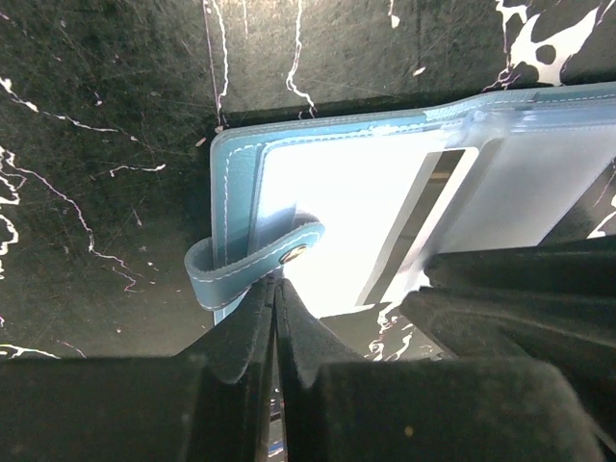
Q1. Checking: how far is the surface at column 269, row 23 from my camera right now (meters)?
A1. Relative to the camera, the surface at column 269, row 23 sits at a depth of 0.086 meters.

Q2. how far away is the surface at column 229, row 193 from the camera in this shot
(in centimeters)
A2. From the lens, the surface at column 229, row 193 is about 10.9 centimeters away.

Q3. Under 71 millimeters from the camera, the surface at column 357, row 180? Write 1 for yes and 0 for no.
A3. 0

